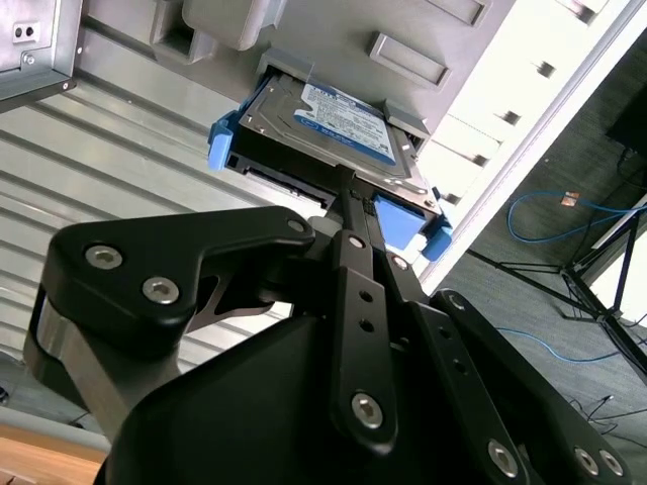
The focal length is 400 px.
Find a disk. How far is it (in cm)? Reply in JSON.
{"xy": [339, 126], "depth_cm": 22.3}
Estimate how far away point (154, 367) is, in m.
0.070
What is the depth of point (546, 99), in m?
0.305
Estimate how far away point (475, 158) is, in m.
0.333
